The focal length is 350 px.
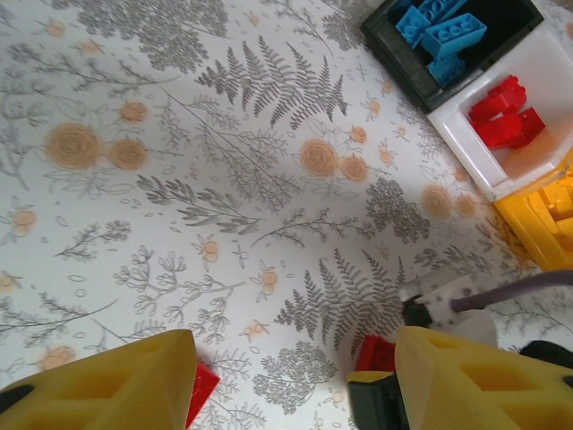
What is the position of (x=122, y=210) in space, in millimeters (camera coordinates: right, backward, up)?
(-136, -281, 4)

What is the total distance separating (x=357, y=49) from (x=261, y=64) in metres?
0.121

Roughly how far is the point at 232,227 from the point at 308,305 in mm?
99

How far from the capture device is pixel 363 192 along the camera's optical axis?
0.361 meters

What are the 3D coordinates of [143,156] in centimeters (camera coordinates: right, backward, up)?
(-12.4, -29.6, 5.0)

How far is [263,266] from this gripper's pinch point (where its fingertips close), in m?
0.219

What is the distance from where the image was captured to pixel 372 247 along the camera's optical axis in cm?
35.1

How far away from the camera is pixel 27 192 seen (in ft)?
0.859

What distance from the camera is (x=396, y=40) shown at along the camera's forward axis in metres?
0.365

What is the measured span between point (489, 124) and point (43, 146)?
43.3cm

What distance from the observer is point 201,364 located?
277mm

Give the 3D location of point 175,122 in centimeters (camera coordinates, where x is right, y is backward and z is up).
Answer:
(-10.2, -31.1, 8.3)

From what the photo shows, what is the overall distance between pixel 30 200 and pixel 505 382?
31.0 cm

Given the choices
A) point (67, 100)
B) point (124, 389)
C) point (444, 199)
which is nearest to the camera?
point (124, 389)

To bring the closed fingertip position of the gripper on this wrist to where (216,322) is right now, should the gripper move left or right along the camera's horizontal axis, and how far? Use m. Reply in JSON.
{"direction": "left", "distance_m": 0.062}

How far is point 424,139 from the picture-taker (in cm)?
40.5

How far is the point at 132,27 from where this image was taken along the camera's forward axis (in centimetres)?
31.6

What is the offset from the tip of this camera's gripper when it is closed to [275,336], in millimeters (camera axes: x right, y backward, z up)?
(-14, -208, -70)

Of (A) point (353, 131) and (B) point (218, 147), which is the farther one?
(A) point (353, 131)

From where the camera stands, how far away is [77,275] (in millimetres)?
262

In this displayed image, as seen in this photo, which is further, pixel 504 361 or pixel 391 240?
pixel 391 240

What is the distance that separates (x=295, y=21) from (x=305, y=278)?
0.274 meters

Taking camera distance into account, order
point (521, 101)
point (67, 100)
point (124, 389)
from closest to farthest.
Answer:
point (124, 389), point (67, 100), point (521, 101)

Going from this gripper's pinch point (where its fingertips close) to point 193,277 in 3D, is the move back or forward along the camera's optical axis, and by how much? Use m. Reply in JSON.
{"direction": "forward", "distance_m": 0.196}

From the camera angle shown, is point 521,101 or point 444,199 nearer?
point 444,199

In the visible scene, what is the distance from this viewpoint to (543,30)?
15.50 inches

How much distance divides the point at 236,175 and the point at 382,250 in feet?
0.538
